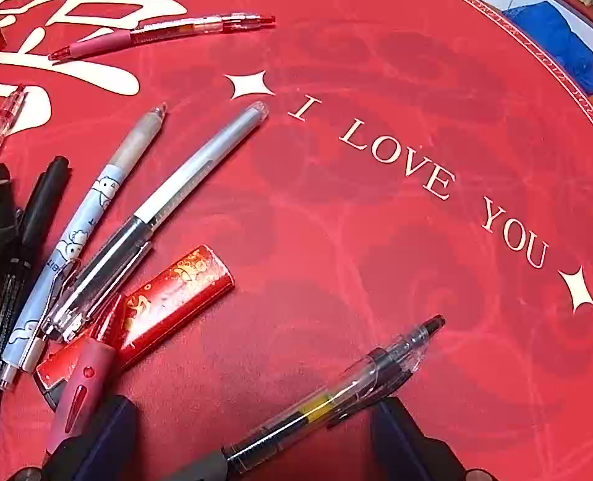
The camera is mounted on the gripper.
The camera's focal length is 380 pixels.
By my estimate, pixel [483, 360] is 5 in from the camera.
The distance from the camera to pixel [571, 178] is 8 in.
From the camera's viewpoint, the closer of pixel [235, 460] and pixel [255, 165] is pixel [235, 460].
Weighing pixel [326, 136] against pixel [289, 389] for camera distance, the nearer is pixel [289, 389].
Between pixel [289, 389] and pixel [483, 360], the distance is 3 in.
